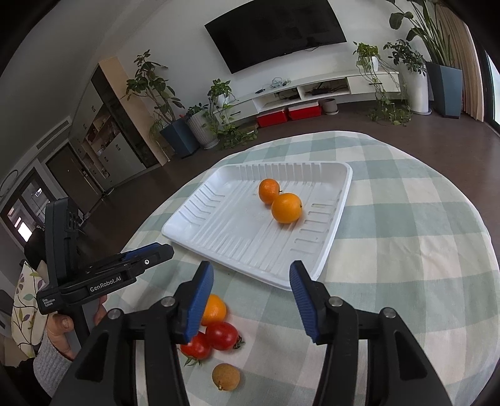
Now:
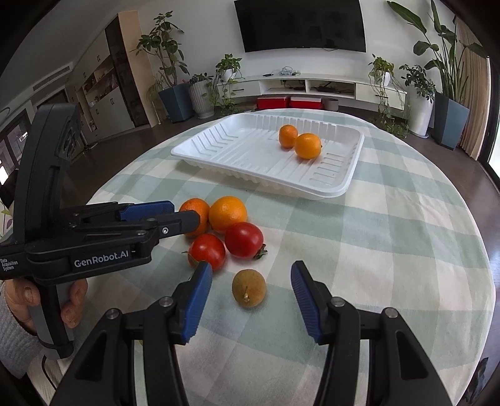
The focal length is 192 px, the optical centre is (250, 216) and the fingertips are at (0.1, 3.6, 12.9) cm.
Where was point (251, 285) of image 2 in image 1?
[223, 380]
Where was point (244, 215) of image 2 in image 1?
[222, 311]
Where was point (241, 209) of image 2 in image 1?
[219, 306]
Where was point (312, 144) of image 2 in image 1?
[289, 207]
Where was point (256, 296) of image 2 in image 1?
[229, 386]
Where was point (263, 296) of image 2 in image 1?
[237, 384]
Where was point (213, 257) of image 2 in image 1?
[199, 350]
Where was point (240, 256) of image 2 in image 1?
[220, 348]
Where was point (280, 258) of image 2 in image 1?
[255, 349]
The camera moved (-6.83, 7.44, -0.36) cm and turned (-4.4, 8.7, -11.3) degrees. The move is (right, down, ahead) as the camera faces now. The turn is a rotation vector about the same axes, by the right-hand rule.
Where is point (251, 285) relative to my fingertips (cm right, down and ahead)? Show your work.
In image 1: (223, 380)
Lens distortion: too large to triangulate
Depth ≈ 12.5 cm
Right of the camera ≈ 0.1 cm
Down from the camera ≈ 4.7 cm
From the fingertips = (right, down, depth) - fingertips = (0.1, 4.7, 12.5) - (0.1, 3.6, 12.9) = (0.0, 1.1, -0.4) cm
Would closing now pinch that exact spot? yes
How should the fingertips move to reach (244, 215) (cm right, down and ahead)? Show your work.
In image 1: (222, 311)
Lens distortion: too large to triangulate
Depth ≈ 17.9 cm
Right of the camera = (x - centre x) · depth / focal length = (244 - 250) · 17.9 / 192 = -0.6 cm
Down from the camera = (y - centre y) · depth / focal length = (215 - 216) · 17.9 / 192 = -0.1 cm
From the fingertips = (right, down, depth) - fingertips = (-0.6, -0.1, 17.9) - (0.1, 3.6, 12.9) = (-0.7, -3.7, 5.0) cm
Would closing now pinch that exact spot? no
